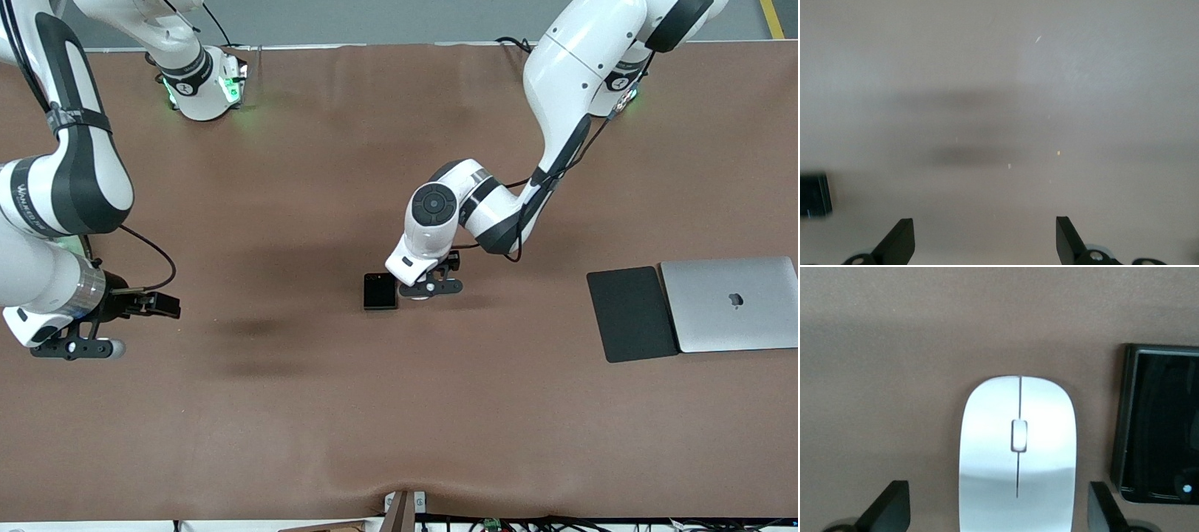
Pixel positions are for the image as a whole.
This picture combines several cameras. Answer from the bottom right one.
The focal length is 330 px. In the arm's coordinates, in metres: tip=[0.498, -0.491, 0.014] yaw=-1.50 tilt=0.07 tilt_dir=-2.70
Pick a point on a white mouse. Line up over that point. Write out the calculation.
White mouse: at (1018, 485)
Where the gripper would land: (998, 503)
Gap right in the picture ~ 0.010 m
Gap up in the picture ~ 0.011 m
Picture right, in the arm's axes = (cos(yaw), sin(yaw)) = (cos(-1.50), sin(-1.50)) = (0.071, -0.997)
Picture up, in the arm's axes = (-sin(yaw), cos(yaw)) = (0.997, 0.071)
Move = gap right * picture right + gap up * picture up = 0.010 * (0.071, -0.997) + 0.011 * (0.997, 0.071) = (0.012, -0.009) m
Goal = tip + move = (0.498, -0.491) + (0.012, -0.009) = (0.510, -0.500) m
Length of the move = sqrt(0.012**2 + (-0.009)**2) = 0.015 m
Already lined up (within 0.02 m)? 0.015 < 0.02, so yes
